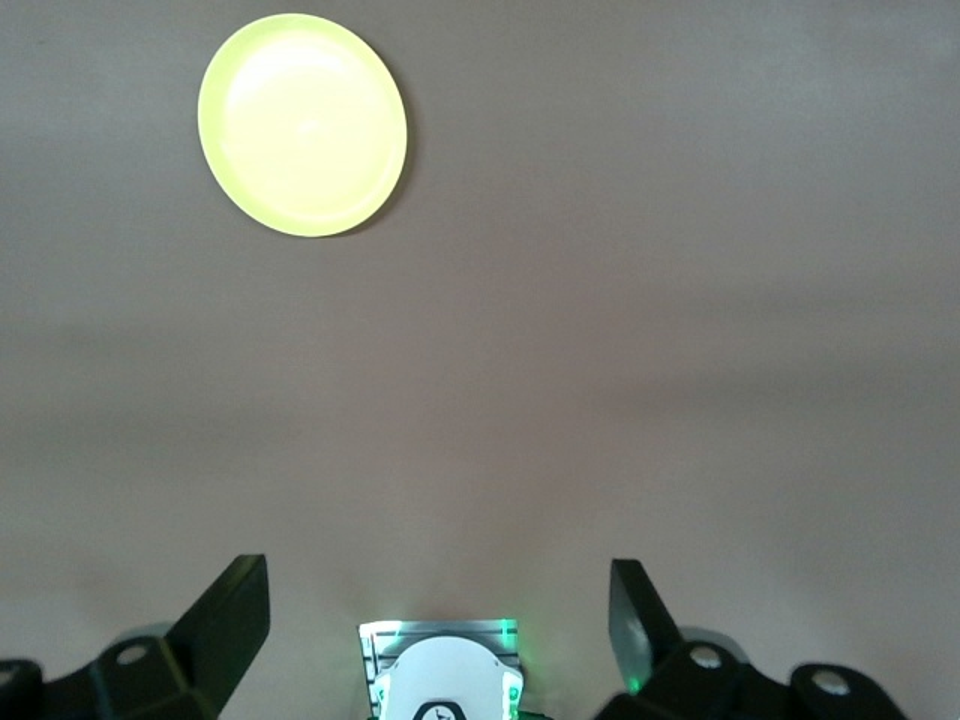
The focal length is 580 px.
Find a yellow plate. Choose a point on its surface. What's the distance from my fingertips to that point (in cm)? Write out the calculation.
Where the fingertips would meet: pixel (445, 573), depth ~ 16.4 cm
Yellow plate: pixel (302, 120), depth ~ 52.0 cm
Ahead = object depth - fingertip depth = 52.0 - 16.4 = 35.6 cm
Right of the fingertips ~ -15.3 cm
Down from the fingertips ~ -27.7 cm
Straight-line distance = sqrt(ahead**2 + right**2 + down**2) = sqrt(35.6**2 + (-15.3)**2 + (-27.7)**2) = 47.6 cm
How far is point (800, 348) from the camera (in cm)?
58.6
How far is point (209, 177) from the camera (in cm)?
54.0
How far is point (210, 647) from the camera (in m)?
0.117
